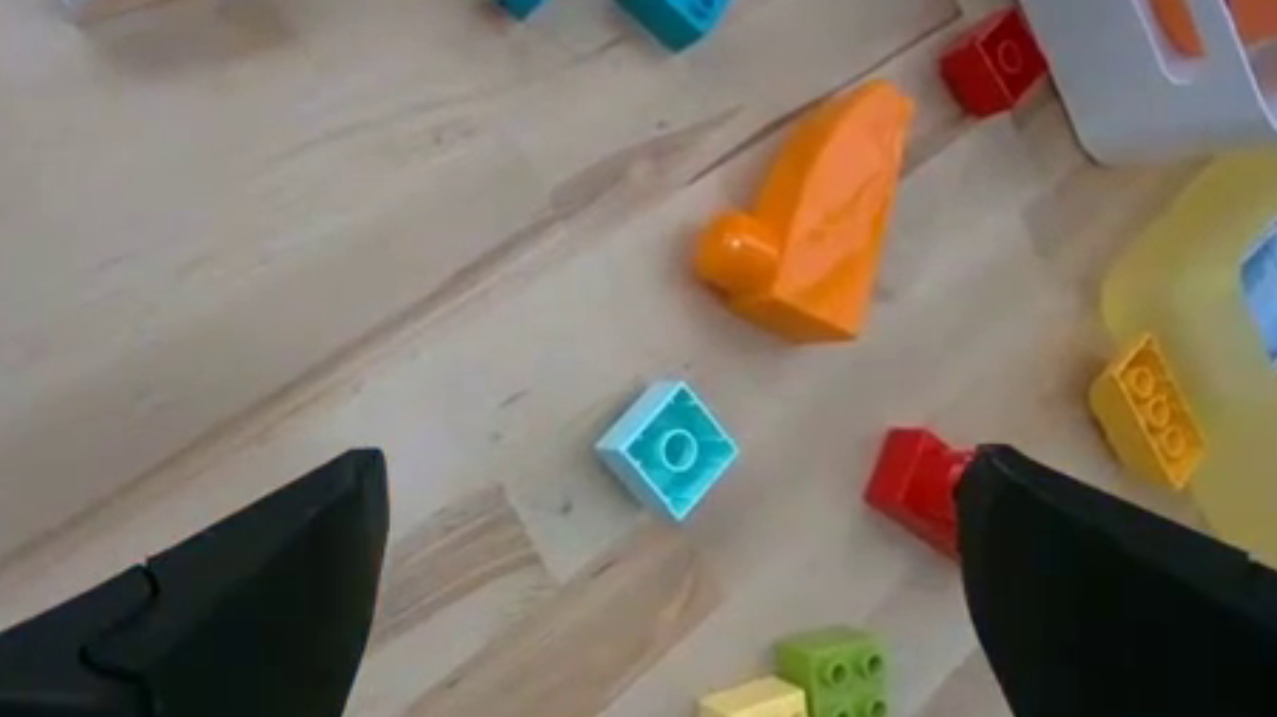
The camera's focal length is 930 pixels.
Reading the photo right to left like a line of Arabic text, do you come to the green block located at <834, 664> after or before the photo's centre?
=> before
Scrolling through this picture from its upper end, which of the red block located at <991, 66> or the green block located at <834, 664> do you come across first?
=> the red block
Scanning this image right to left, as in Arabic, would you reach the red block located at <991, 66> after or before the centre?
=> before
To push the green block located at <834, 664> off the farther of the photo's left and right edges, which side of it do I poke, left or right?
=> right
